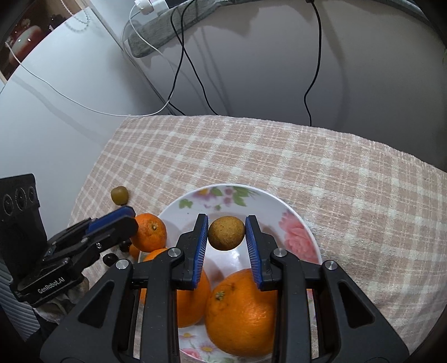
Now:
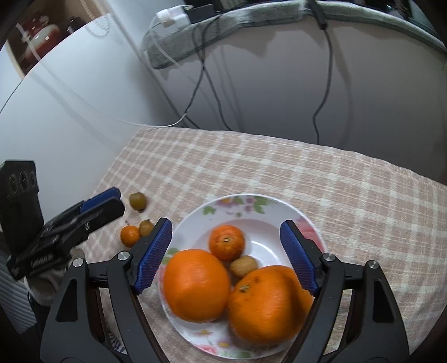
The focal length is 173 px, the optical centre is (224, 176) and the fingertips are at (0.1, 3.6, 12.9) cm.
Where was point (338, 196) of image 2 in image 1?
[332, 185]
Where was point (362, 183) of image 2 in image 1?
[360, 169]
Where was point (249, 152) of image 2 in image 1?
[233, 136]
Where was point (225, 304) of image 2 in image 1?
[203, 308]
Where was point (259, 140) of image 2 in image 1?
[243, 123]
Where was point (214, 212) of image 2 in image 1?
[191, 205]
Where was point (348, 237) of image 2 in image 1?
[345, 231]
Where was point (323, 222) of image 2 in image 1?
[316, 214]
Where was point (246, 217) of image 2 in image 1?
[225, 210]
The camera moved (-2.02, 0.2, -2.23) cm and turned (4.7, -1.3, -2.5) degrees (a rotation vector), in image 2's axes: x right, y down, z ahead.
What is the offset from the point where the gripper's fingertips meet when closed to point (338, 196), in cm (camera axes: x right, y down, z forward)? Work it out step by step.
In image 1: (332, 185)
Lens distortion: too large to triangulate
Depth by eye ~ 17.5 cm
Right of the camera ~ 13.8 cm
Down from the camera ~ 2.5 cm
Offset = (right, down, depth) - fingertips = (13.8, 2.5, 17.5) - (0.1, 3.6, 12.9) = (13.7, -1.1, 4.6) cm
Between the fingers? no
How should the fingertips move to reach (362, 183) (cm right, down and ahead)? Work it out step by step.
In image 1: (360, 169)
Lens distortion: too large to triangulate
Depth by eye ~ 16.8 cm
Right of the camera ~ 17.7 cm
Down from the camera ~ 0.9 cm
Offset = (right, down, depth) - fingertips = (17.7, 0.9, 16.8) - (0.1, 3.6, 12.9) = (17.6, -2.7, 3.9) cm
Between the fingers? no
